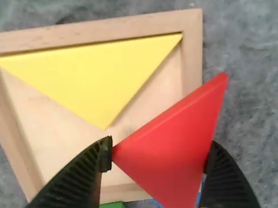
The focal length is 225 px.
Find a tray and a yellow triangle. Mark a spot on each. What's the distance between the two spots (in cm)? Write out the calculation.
Tray: pixel (78, 31), depth ≈ 11.8 cm
Yellow triangle: pixel (93, 79), depth ≈ 12.9 cm
Gap across the image ≈ 2.4 cm
Depth gap = 12.9 - 11.8 = 1.1 cm
Straight-line distance = √(gap across the image² + depth gap²) = √(2.4² + 1.1²) = 2.6 cm
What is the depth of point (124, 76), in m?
0.130
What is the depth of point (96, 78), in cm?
12.9
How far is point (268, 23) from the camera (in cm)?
13.3
